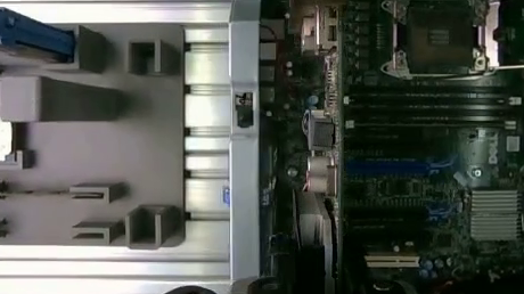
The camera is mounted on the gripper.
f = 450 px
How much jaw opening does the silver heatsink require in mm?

44 millimetres

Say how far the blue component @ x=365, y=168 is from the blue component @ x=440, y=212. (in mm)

79 millimetres

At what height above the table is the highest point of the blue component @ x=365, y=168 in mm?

19 millimetres

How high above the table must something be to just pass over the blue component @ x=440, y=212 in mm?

16 millimetres

